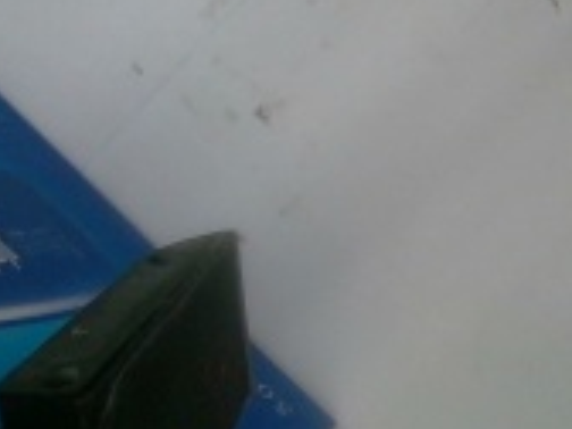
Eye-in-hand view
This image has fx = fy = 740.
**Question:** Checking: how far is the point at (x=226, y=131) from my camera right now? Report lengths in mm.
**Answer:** 333

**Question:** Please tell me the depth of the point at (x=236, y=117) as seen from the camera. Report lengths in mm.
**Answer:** 332

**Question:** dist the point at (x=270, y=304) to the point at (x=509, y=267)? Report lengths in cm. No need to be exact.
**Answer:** 11

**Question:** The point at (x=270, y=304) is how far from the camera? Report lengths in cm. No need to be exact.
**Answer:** 33

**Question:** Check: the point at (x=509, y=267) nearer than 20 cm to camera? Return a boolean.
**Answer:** False

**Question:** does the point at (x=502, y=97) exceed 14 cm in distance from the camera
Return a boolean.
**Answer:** True

